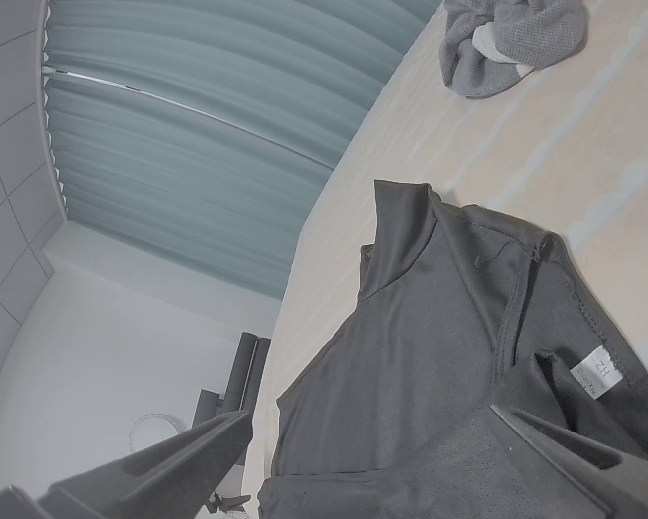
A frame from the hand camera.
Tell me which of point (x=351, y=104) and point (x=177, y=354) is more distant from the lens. point (x=177, y=354)
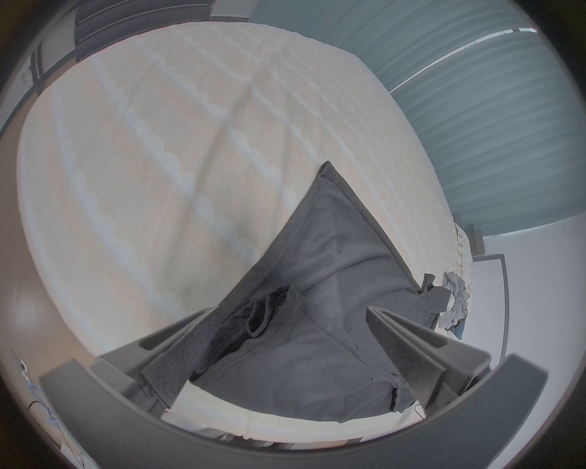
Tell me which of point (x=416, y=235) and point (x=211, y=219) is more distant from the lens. point (x=416, y=235)
